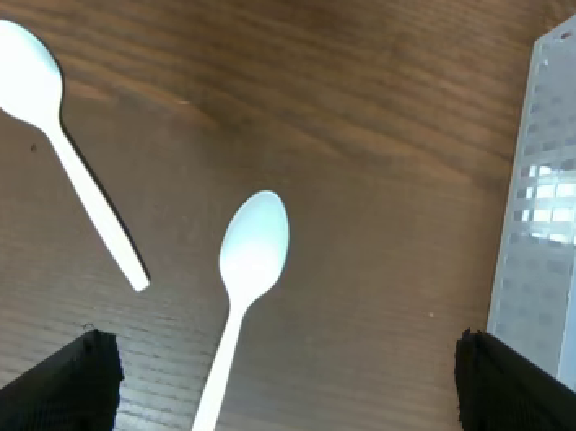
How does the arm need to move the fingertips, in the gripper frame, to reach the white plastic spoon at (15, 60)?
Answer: Left: 5.8 inches, up: 0.0 inches and forward: 8.5 inches
